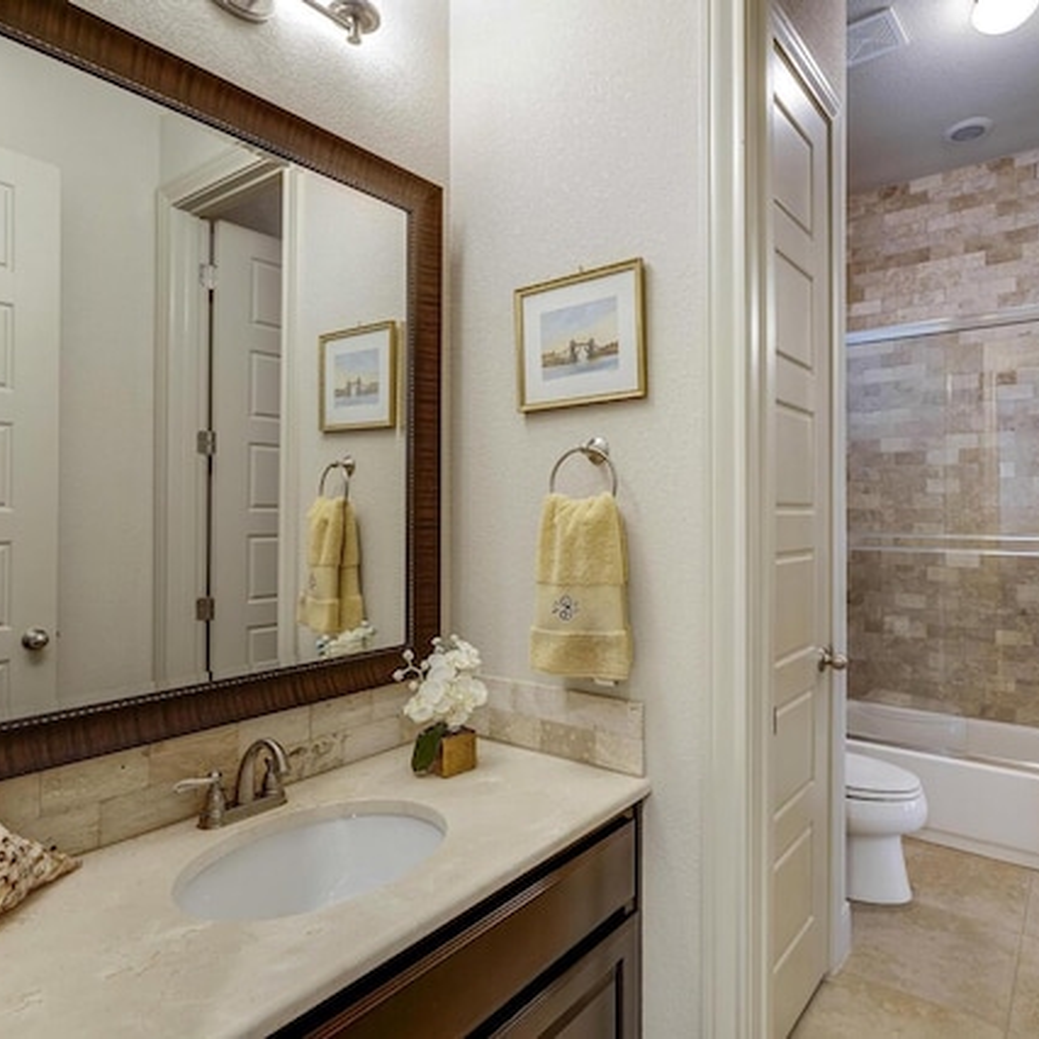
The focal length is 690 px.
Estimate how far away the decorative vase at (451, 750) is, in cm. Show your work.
Edges: (453, 731), (453, 777)
True size ~ 9.3 cm
Size in pixels = 777 - 731 = 46 px
Depth = focal length * true size / size in pixels = 690 * 9.3 / 46 = 139.5 cm
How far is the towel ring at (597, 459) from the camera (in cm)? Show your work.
Edges: (549, 473), (617, 473)
True size ~ 14.3 cm
Size in pixels = 617 - 549 = 68 px
Depth = focal length * true size / size in pixels = 690 * 14.3 / 68 = 145.1 cm
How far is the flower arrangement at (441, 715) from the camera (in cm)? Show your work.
Edges: (433, 639), (458, 774)
True size ~ 28.3 cm
Size in pixels = sqrt((458 - 433)**2 + (774 - 639)**2) = 137 px
Depth = focal length * true size / size in pixels = 690 * 28.3 / 137 = 142.5 cm
